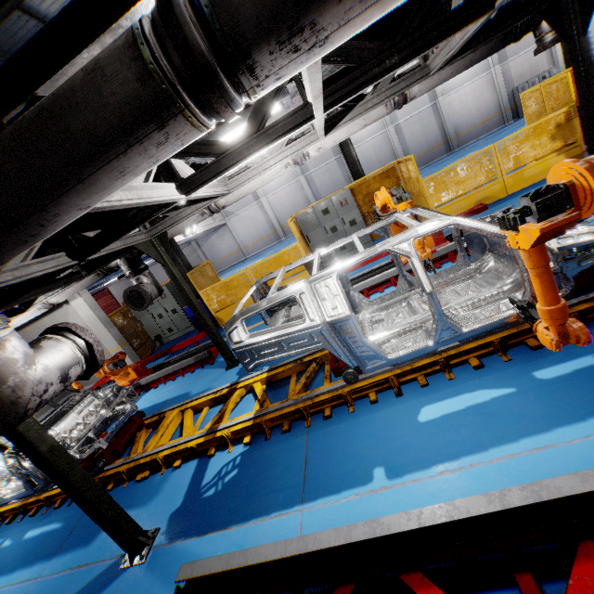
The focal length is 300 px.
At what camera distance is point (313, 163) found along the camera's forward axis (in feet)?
83.1

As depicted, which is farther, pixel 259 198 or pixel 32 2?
pixel 259 198

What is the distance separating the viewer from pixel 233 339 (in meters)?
3.68

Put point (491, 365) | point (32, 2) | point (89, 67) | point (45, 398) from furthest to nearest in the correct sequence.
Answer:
point (32, 2) > point (491, 365) > point (45, 398) > point (89, 67)

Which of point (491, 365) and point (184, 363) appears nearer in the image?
point (491, 365)

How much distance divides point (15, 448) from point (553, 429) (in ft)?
24.8

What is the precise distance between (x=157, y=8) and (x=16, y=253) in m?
1.64

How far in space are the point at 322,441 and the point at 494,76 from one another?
29384mm

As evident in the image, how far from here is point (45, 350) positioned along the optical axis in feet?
8.00

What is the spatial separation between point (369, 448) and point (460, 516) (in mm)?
1329

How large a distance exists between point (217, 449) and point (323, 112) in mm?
4881

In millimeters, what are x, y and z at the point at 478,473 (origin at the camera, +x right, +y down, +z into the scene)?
(1560, 1520, 2553)

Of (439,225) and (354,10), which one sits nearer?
(354,10)

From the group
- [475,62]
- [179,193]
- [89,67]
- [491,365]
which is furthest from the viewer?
[475,62]

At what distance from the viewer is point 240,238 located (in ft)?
92.6

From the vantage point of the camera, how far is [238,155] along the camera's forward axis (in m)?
3.72

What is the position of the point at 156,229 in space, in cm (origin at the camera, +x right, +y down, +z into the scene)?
(-295, -141, 623)

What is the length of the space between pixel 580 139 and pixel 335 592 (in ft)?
36.7

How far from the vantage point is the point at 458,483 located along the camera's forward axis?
2566 millimetres

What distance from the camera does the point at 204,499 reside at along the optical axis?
3803 mm

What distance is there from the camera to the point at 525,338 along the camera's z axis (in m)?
3.50

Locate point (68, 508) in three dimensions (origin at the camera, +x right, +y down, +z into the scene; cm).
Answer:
(-397, 366, 515)

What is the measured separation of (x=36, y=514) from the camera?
5465 millimetres
